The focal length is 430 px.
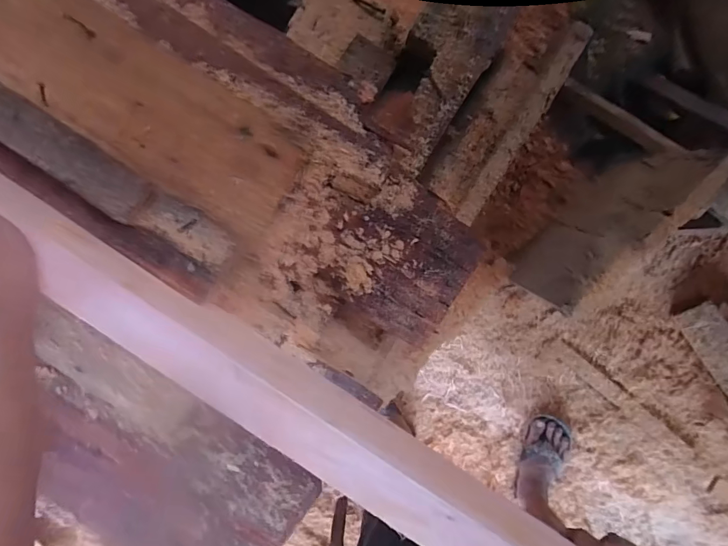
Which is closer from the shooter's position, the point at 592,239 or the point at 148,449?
the point at 148,449

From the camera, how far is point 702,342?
3.202ft

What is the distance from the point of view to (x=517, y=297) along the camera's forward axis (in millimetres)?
939

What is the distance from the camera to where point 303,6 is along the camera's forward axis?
547mm

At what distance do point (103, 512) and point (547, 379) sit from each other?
0.92 metres

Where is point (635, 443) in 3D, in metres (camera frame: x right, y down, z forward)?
(0.655, 0.412, 1.029)

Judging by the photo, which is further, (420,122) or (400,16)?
(400,16)

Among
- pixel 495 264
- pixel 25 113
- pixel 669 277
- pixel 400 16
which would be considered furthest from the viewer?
pixel 669 277

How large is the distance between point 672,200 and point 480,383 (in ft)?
2.04

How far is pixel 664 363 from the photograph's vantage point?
1023 mm

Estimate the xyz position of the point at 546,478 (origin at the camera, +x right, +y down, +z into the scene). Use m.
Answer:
(0.428, 0.482, 1.000)

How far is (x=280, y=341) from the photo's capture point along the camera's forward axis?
0.47 meters

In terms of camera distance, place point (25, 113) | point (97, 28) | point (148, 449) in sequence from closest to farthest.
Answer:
1. point (25, 113)
2. point (97, 28)
3. point (148, 449)

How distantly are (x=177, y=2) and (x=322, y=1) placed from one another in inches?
6.92

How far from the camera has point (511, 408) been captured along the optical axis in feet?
3.46

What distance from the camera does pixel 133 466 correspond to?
1.626 feet

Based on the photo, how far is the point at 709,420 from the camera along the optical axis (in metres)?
1.02

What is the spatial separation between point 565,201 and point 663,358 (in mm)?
590

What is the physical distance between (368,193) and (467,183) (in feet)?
0.53

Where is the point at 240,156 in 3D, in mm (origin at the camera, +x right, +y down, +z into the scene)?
(-128, -121, 442)

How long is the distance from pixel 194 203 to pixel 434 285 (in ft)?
0.89

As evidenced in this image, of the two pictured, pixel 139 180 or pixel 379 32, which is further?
pixel 379 32

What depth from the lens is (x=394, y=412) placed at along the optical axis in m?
1.03
